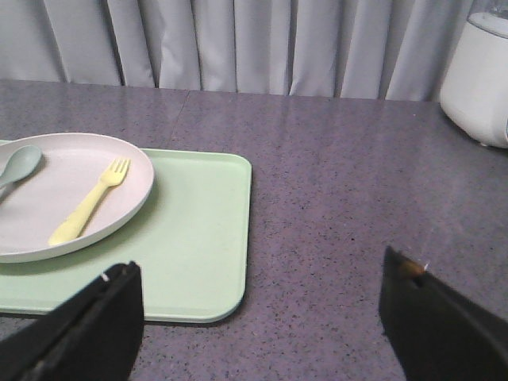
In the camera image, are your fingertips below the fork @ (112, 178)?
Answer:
yes
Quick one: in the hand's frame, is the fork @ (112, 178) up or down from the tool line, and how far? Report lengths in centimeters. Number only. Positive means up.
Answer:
-9.4
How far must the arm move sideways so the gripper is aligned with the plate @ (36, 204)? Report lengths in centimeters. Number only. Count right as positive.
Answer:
-24.4
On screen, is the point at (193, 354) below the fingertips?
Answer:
yes
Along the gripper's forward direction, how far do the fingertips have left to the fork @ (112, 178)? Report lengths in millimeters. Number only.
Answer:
353
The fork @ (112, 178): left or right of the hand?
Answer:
left
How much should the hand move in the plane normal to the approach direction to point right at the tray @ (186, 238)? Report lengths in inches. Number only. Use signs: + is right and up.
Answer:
-2.9, -5.0
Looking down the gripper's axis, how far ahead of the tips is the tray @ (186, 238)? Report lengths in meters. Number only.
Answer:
0.260
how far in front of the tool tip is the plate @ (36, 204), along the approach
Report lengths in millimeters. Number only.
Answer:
300
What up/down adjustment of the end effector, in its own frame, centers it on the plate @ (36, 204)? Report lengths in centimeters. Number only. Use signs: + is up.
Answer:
-10.6
